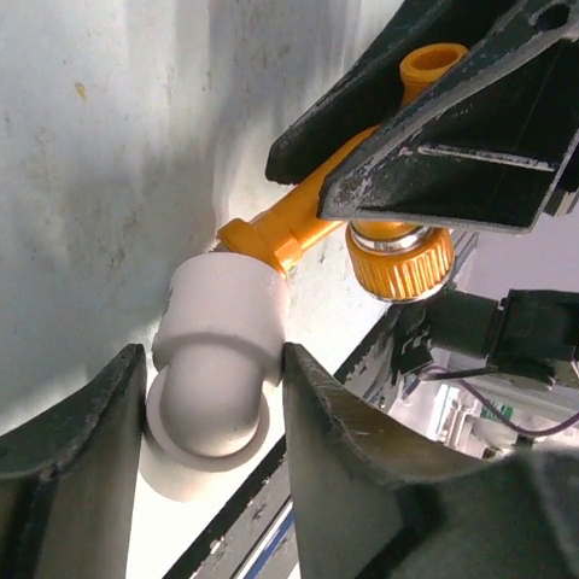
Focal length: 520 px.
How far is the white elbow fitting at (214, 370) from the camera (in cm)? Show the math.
Physical size ≈ 6.6 cm
Endpoints: (198, 496), (230, 253)
Size in pixels = √((230 - 198)² + (496 - 253)²) = 245 px
Depth = focal length × physical size / size in pixels = 520 × 6.6 / 245 = 14.0 cm
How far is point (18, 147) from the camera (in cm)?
10.9
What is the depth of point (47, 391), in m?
0.133
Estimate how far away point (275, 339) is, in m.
0.138
